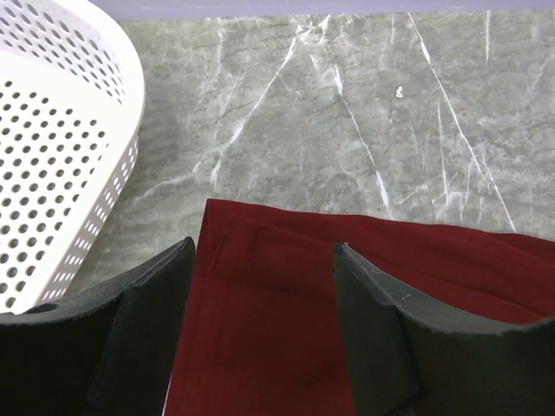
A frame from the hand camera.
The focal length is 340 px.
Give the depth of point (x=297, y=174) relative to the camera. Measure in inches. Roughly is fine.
11 in.
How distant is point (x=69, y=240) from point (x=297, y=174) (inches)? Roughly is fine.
7 in.
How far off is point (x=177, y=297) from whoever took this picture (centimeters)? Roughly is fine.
13 cm.
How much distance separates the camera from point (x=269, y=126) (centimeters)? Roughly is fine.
30 cm.
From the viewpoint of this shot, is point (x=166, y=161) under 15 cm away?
No.
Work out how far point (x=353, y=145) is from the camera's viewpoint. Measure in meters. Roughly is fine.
0.30 m.
